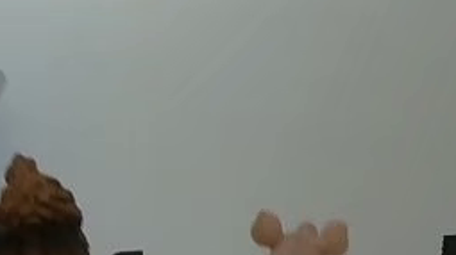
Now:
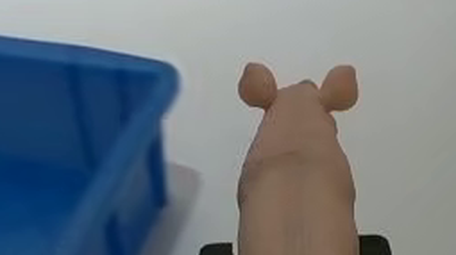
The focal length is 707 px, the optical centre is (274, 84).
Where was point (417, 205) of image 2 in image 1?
[237, 78]
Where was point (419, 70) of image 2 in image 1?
out of view
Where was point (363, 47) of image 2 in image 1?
out of view
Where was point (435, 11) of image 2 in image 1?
out of view
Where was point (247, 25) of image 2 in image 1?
out of view
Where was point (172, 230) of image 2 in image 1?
out of view
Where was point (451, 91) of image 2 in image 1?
out of view
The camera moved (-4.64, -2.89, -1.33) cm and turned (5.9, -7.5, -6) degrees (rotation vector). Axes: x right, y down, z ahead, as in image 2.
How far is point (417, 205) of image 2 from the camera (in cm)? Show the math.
In image 1: (237, 78)
Lens distortion: small
With the camera's turn undone = (237, 78) rotated by (-5.9, 7.5, 6) degrees = (327, 152)
Parallax in x = 327 - 417 = -90 px
Pixels from centre = 327 - 274 = 53 px
Depth = (focal length * move right - pixels from centre * move ahead) / parallax = (707 * (-4.64) - 53 * (-1.33)) / (-90) = (-3280.48 - (-70.49)) / (-90) = -3209.99 / (-90) = 35.7 cm
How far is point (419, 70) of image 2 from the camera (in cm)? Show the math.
In image 1: out of view, so can't triangulate
Estimated depth: about 43.7 cm
